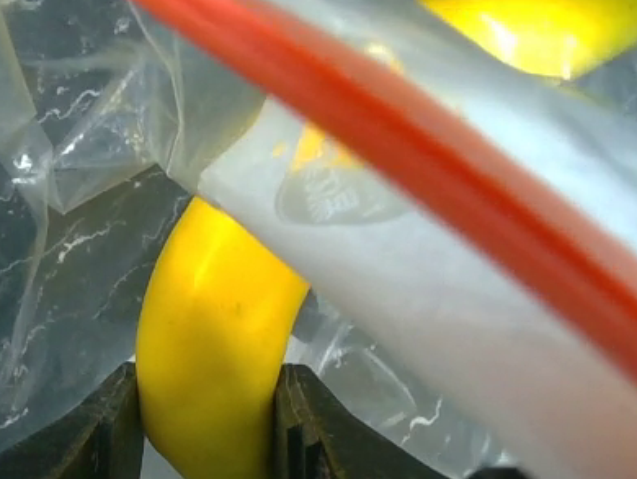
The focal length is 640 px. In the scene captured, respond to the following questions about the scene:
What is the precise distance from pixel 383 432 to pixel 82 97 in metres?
0.202

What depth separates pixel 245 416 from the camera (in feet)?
0.419

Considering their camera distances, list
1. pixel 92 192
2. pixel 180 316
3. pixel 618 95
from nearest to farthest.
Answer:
pixel 180 316, pixel 92 192, pixel 618 95

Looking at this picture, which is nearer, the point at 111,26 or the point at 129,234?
the point at 129,234

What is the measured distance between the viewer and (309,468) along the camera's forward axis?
0.088m

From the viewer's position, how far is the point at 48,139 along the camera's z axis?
0.289 m

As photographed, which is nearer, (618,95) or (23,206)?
(23,206)

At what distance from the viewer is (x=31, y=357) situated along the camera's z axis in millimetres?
264

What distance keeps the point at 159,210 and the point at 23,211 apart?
62 millimetres

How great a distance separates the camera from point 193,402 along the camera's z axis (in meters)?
0.124

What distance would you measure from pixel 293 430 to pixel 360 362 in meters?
0.168

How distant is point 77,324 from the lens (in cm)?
26.9

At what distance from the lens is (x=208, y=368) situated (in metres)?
0.122

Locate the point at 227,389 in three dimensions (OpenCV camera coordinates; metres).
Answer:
(-0.018, 0.030, 0.124)

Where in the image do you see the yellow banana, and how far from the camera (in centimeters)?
(216, 363), 12.2 centimeters

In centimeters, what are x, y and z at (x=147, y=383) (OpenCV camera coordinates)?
(-3.4, 2.9, 12.4)

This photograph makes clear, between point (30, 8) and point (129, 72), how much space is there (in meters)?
0.060

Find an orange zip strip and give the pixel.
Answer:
[410,133]

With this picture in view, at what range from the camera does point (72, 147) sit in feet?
0.948
